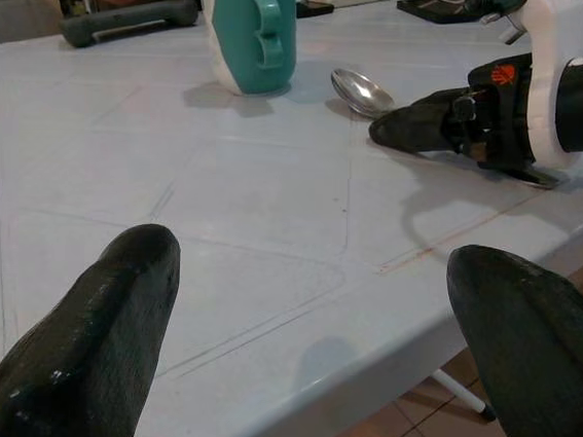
Compute the depth of the spot at (403, 389) in camera coordinates. Round it.
7 in

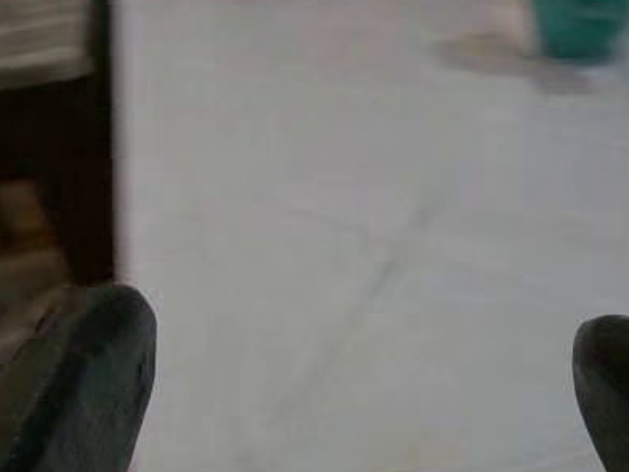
Compute the depth of the spot at (398, 154) in camera coordinates. Round it.
12 in

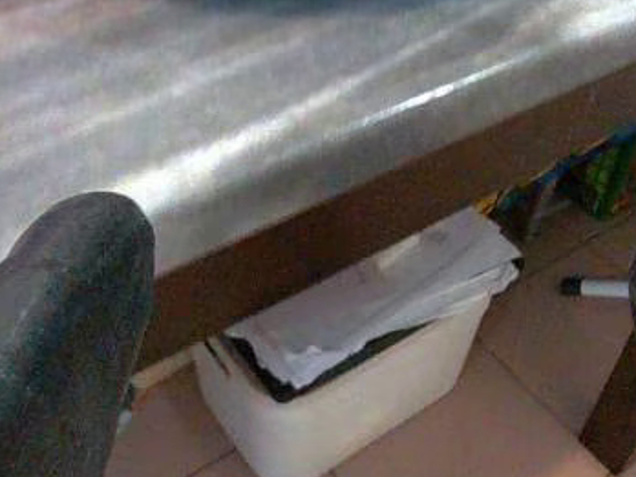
Compute the depth of the spot at (271, 103) in camera coordinates. Round it.
6 in

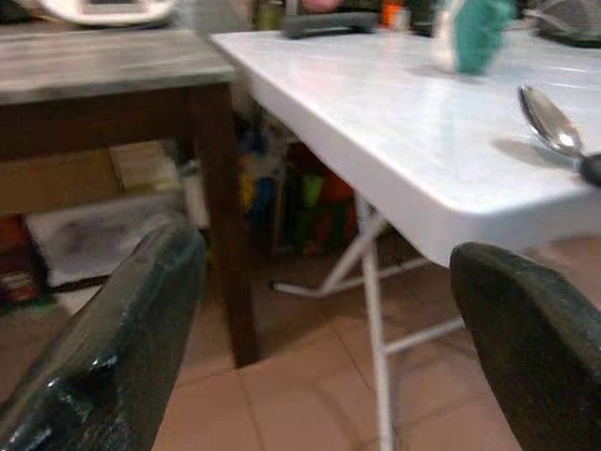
Compute the depth of the spot at (479, 280) in camera coordinates. Round it.
3 in

